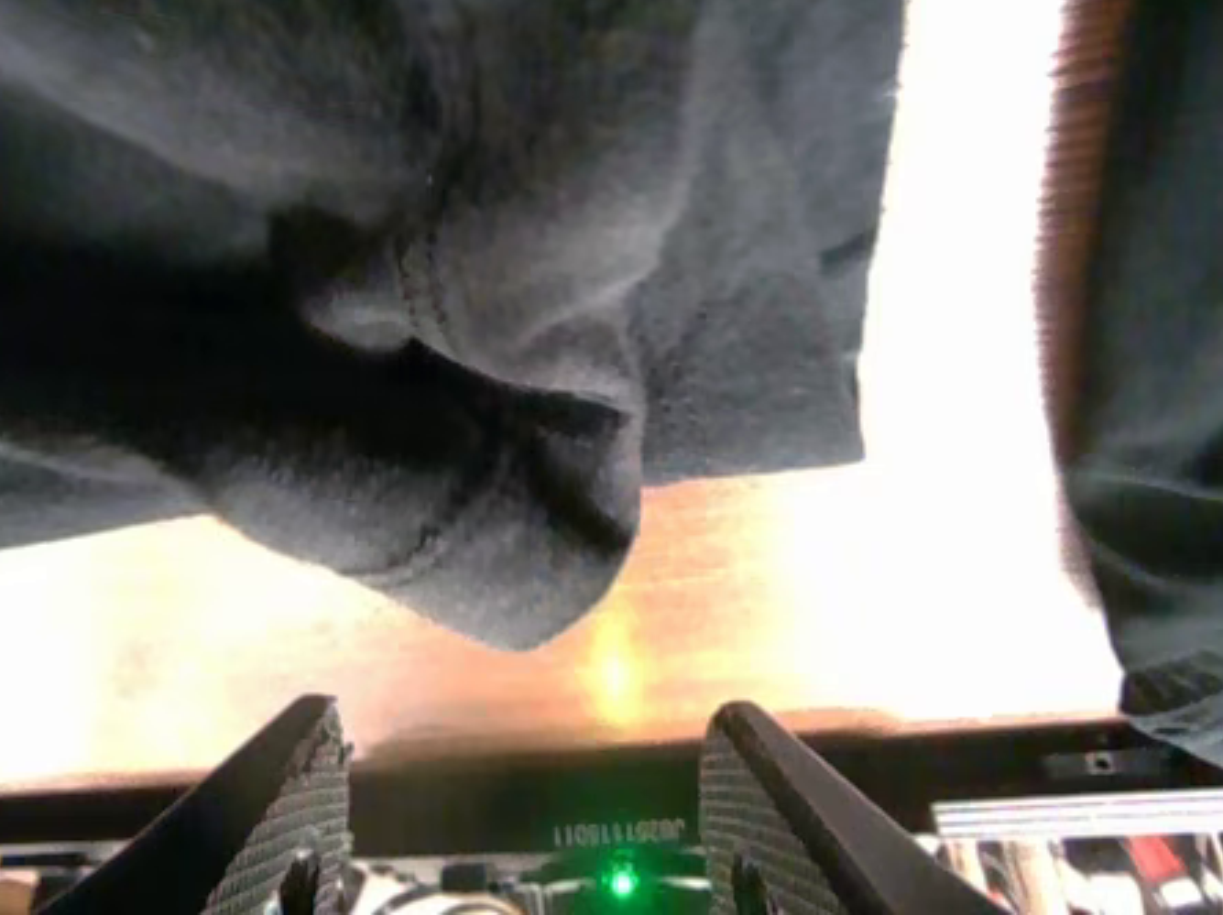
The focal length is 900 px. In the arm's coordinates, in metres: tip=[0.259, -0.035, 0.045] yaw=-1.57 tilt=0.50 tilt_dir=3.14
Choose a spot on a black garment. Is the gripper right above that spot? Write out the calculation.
Black garment: at (325, 232)
Spot straight below the gripper: (522, 546)
Error right in the picture ~ -0.021 m
Error up in the picture ~ 0.031 m
Picture right, in the arm's axes = (cos(yaw), sin(yaw)) = (cos(-1.57), sin(-1.57)) = (0.001, -1.000)
Picture up, in the arm's axes = (-sin(yaw), cos(yaw)) = (1.000, 0.001)
Move = error right * picture right + error up * picture up = -0.021 * (0.001, -1.000) + 0.031 * (1.000, 0.001) = (0.031, 0.021) m
Goal = tip + move = (0.259, -0.035) + (0.031, 0.021) = (0.290, -0.014) m
Length of the move = sqrt(0.031**2 + 0.021**2) = 0.037 m
Lined up (within 0.02 m)? 0.037 >= 0.02, so no
